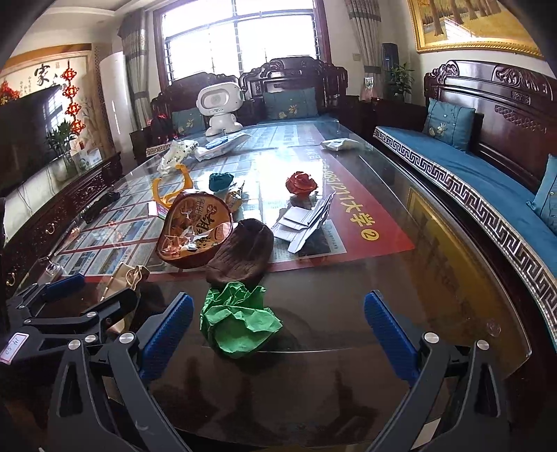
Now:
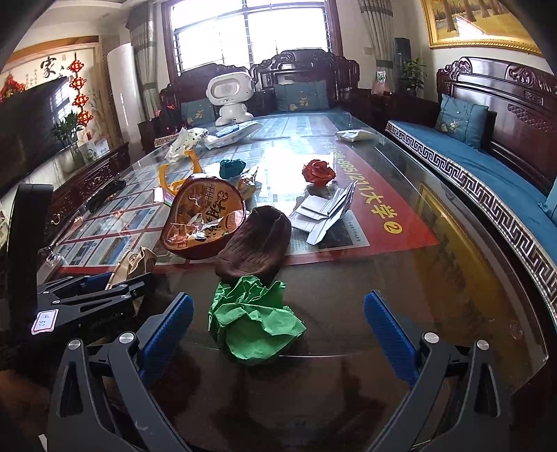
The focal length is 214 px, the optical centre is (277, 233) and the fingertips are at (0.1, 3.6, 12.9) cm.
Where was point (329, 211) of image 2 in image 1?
[309, 221]
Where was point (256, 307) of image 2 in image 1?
[240, 308]
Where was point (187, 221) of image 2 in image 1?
[179, 233]
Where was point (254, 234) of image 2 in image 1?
[240, 244]
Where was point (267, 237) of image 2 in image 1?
[252, 247]
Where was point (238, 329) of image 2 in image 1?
[225, 327]
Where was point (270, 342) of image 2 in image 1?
[252, 338]
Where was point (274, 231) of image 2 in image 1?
[258, 241]
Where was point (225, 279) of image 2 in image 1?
[214, 285]
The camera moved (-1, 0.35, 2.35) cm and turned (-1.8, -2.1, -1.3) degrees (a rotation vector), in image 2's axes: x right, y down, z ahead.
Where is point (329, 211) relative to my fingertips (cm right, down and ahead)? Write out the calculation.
In image 1: (309, 221)
Lens distortion: small
Corrected for the turn = (309, 221) rotated by (1.8, 2.1, 1.3) degrees = (317, 215)
Disparity in x = 317 - 329 = -12 px
Pixels from centre = 317 - 277 = 40 px
Depth = (focal length * move right - pixels from centre * move ahead) / disparity = (214 * (-1) - 40 * 2.35) / (-12) = (-214 - 94) / (-12) = -308 / (-12) = 25.7 cm
Right of the camera: about 6.4 cm
Down from the camera: about -2.7 cm
From the fingertips = (right, down, depth) - fingertips = (6.4, -2.7, 25.7) - (0.1, 3.6, 12.9) = (6.3, -6.3, 12.8) cm
Would closing now pinch that exact spot? no
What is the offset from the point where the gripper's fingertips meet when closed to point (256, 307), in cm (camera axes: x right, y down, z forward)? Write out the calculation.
In image 1: (240, 308)
Lens distortion: small
Corrected for the turn = (240, 308) rotated by (1.8, 2.1, 1.3) degrees = (247, 299)
Disparity in x = 247 - 256 = -9 px, too small to triangulate
Estimated depth: about 13.6 cm
Right of the camera: about -1.4 cm
Down from the camera: about 4.9 cm
From the fingertips = (right, down, depth) - fingertips = (-1.4, 4.9, 13.6) - (0.1, 3.6, 12.9) = (-1.5, 1.3, 0.7) cm
Would closing now pinch that exact spot? maybe
